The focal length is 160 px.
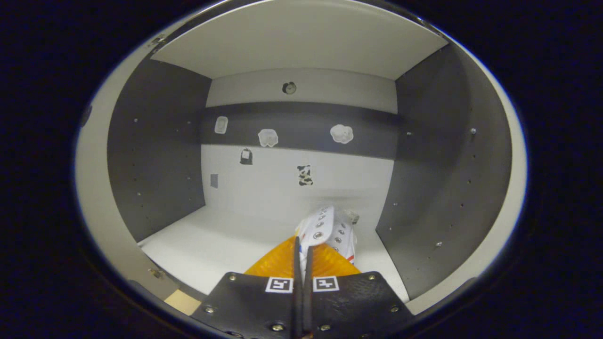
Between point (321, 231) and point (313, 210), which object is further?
point (313, 210)

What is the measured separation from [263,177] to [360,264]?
30.6 centimetres

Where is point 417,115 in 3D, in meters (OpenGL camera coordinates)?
(0.207, 0.119, -0.194)

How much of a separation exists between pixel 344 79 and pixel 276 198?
36.3cm

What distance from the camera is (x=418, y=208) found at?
18.5cm

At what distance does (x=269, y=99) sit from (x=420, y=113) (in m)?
0.317

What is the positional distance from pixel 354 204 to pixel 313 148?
0.176 metres

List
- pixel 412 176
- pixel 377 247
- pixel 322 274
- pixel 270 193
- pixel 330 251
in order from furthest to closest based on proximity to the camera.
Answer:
pixel 270 193, pixel 377 247, pixel 412 176, pixel 330 251, pixel 322 274

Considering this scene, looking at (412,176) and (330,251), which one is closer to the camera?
(330,251)

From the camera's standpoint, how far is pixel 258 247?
0.269m

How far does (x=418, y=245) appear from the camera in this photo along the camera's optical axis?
0.153 metres

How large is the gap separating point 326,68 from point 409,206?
376 millimetres

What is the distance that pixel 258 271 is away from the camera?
7.6cm

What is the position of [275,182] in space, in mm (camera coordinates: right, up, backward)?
(-64, -25, -350)

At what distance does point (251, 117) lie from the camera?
0.319 metres

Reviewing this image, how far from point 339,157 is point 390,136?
5.24 inches

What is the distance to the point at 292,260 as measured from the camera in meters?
0.094

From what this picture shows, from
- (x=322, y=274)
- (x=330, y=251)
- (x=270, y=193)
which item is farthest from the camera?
(x=270, y=193)

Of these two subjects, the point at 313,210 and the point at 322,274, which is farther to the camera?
the point at 313,210

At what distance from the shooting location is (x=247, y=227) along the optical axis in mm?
338

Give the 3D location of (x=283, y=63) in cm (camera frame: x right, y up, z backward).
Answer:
(-4.5, 29.0, -26.1)

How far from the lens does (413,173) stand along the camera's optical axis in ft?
0.705

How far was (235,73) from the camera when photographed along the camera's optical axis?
0.290m
